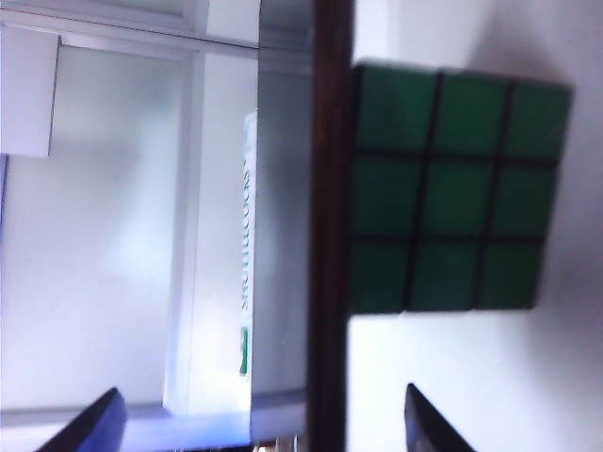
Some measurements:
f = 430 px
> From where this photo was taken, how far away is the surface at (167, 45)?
The estimated depth of the surface at (167, 45) from the camera is 673 mm.
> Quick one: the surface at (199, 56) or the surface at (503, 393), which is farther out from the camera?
As for the surface at (503, 393) and the surface at (199, 56), the farther away is the surface at (199, 56).
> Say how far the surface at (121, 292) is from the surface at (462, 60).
distance from the surface at (121, 292) to the surface at (462, 60) is roughly 616 mm
